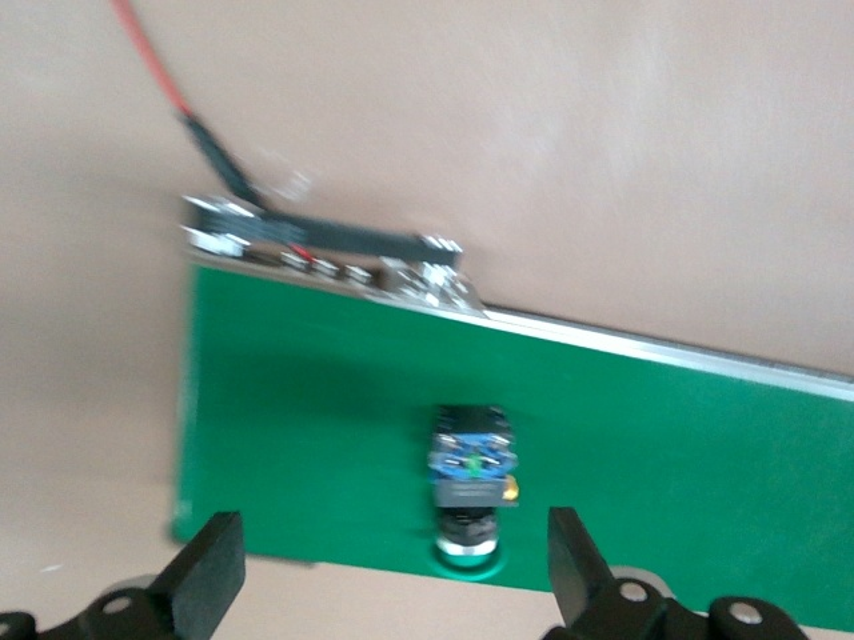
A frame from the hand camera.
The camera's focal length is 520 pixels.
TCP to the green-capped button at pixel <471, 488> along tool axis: 3.3 inches
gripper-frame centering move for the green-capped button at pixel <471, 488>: right by 1.2 inches, down by 0.9 inches
